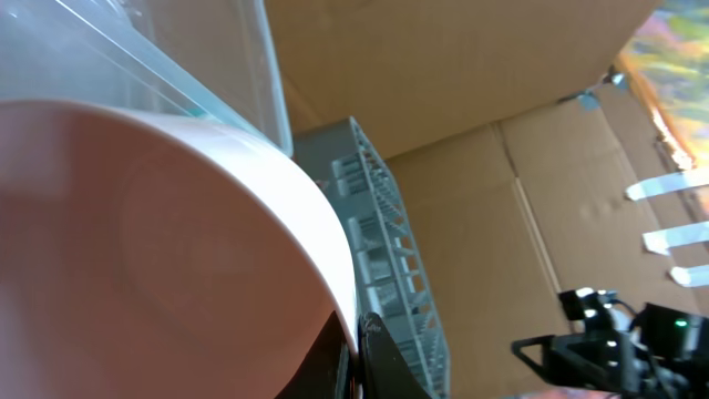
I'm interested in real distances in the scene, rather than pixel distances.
[request] Between the spot at (671,45) and the spot at (44,259), how far is it? No need to be exact.
[reply] roughly 151 cm
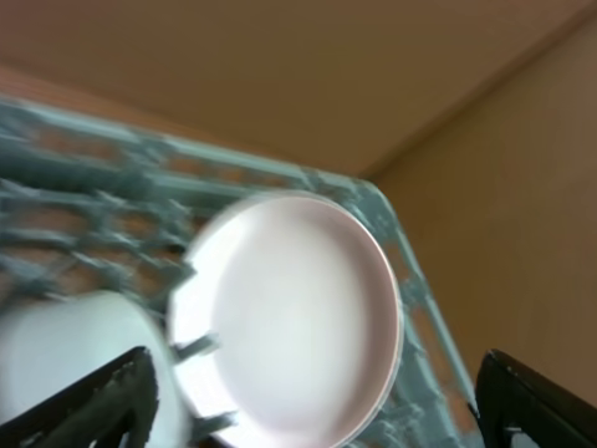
[request] Between the spot at (80,373) and the spot at (83,312), how far is it? No need to be exact.
[reply] roughly 3 cm
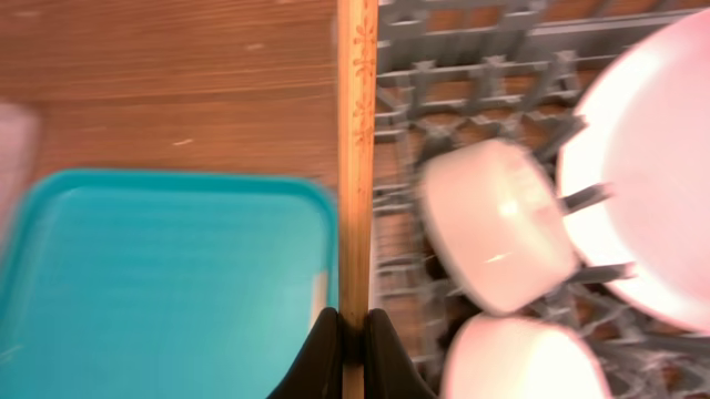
[request] Between the spot at (261,52) and the spot at (68,41), how far is it? No need to be exact.
[reply] roughly 22 cm
